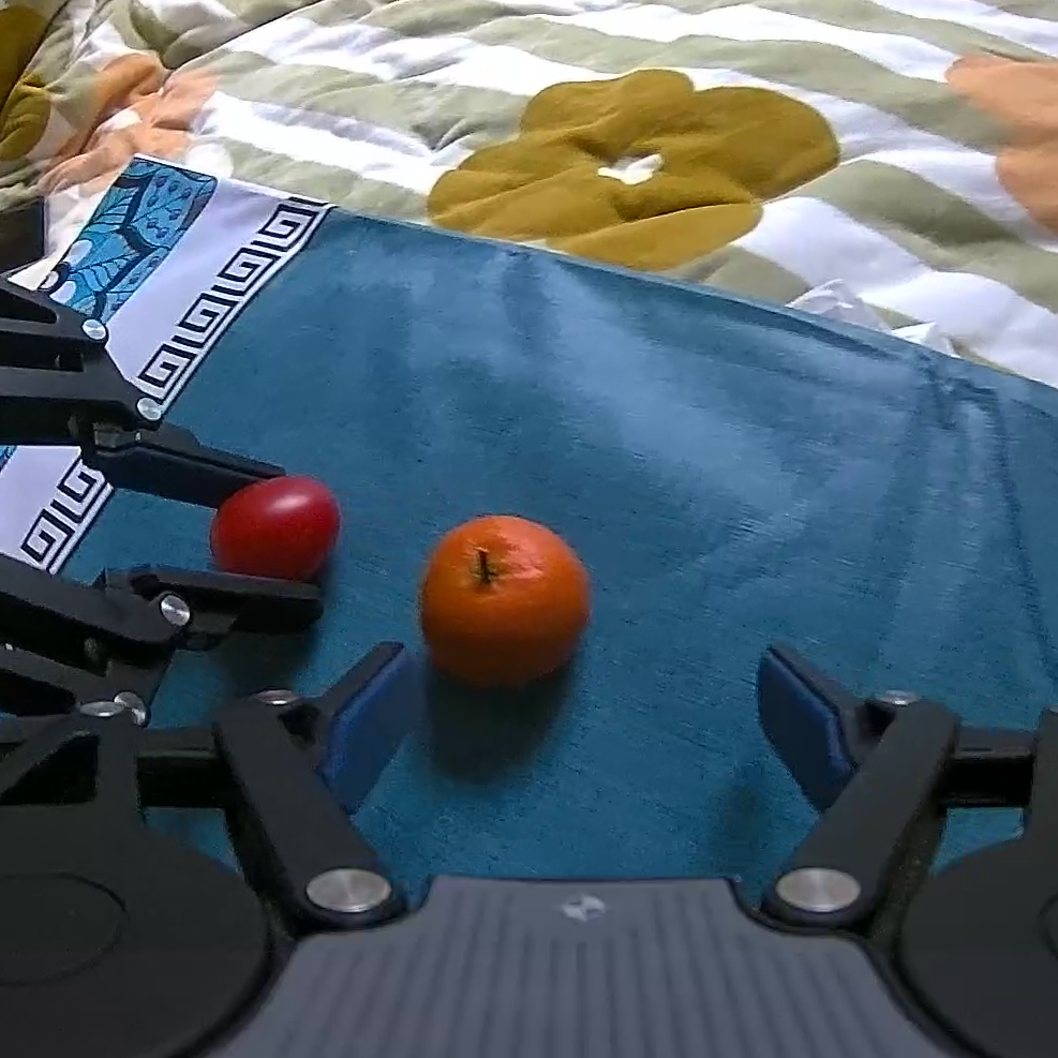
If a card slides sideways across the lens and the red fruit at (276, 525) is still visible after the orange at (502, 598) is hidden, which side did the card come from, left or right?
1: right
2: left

1

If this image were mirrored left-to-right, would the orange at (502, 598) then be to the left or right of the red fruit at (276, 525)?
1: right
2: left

2

